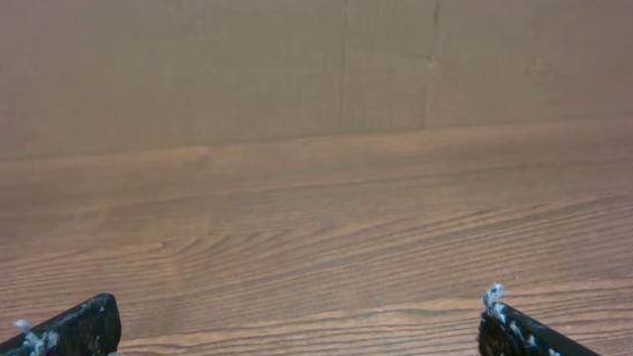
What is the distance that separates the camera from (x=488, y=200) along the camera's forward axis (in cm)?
45.4

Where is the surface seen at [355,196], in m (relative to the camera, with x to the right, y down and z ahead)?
(0.048, 0.023, 0.464)

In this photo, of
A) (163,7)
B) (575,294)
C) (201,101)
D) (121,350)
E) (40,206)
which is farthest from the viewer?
(201,101)

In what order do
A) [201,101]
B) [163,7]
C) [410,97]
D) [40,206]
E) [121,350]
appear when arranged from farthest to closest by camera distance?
[410,97] > [201,101] > [163,7] > [40,206] > [121,350]

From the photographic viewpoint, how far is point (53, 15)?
0.493m

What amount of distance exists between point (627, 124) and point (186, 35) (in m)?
0.763

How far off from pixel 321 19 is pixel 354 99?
0.135 metres

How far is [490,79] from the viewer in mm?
643

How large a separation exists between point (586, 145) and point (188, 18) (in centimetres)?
64.0

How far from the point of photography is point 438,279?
33.7 cm

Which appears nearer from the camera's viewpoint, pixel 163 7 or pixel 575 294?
pixel 575 294

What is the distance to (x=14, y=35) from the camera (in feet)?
1.624

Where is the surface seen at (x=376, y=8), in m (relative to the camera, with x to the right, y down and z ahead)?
(0.090, -0.255, 0.562)

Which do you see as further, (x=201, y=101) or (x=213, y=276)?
(x=201, y=101)

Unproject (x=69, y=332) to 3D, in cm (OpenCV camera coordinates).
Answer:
(-5.1, 3.2, 7.3)

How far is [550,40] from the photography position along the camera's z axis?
0.631m

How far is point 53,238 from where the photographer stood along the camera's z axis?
39.1cm

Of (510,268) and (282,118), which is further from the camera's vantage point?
(282,118)

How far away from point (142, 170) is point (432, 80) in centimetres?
48.3

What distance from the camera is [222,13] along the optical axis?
0.529 metres

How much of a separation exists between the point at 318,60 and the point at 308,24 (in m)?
0.055

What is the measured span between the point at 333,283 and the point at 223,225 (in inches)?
5.87

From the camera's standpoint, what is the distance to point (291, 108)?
1.993 ft
